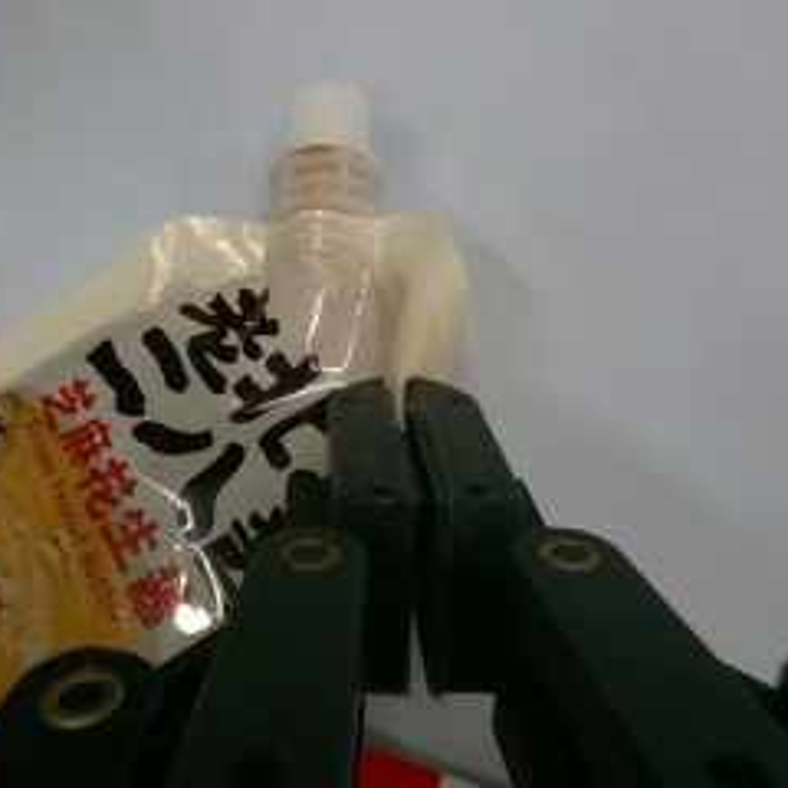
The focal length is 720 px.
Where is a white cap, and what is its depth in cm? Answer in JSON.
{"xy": [326, 116], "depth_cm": 13.5}
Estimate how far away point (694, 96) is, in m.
0.147
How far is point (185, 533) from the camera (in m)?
0.108
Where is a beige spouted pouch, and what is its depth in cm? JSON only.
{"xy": [31, 520], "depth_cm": 11.0}
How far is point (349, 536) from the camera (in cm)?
7.3
